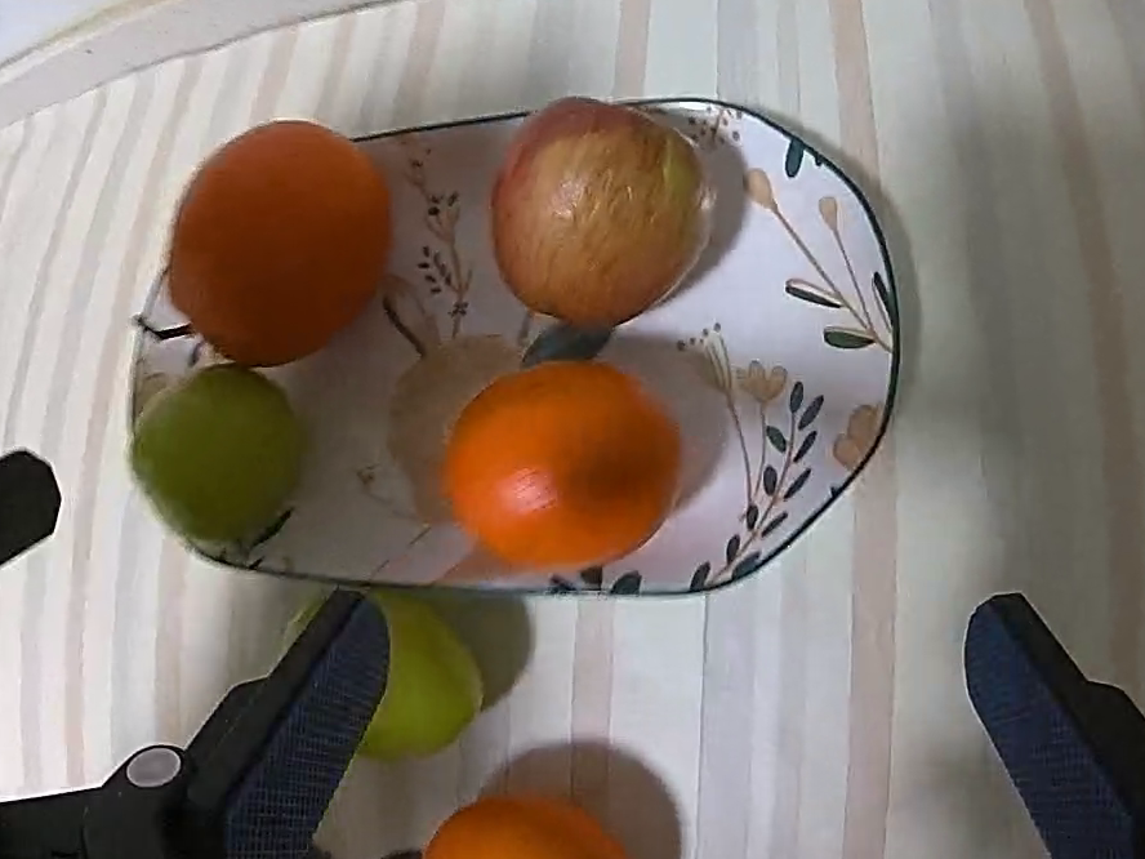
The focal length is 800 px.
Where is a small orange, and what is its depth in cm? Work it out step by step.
Location: (564, 462)
Opposite edges: (440, 466), (681, 466)
Span in the image = 681 − 440 = 241 px
Actual span ≈ 6.1 cm
Depth = focal length × actual span / span in the image = 800 × 6.1 / 241 = 20.2 cm
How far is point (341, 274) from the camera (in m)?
0.225
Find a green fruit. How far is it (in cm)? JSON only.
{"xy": [218, 455], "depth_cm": 21.1}
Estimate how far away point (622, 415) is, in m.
0.191
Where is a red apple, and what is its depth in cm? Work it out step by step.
Location: (601, 209)
Opposite edges: (553, 319), (644, 111)
Span in the image = √((644 − 553)² + (319 − 111)²) = 227 px
Actual span ≈ 6.1 cm
Depth = focal length × actual span / span in the image = 800 × 6.1 / 227 = 21.5 cm
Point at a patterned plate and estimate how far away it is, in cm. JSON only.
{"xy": [834, 333], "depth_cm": 22.9}
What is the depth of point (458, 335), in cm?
25.6
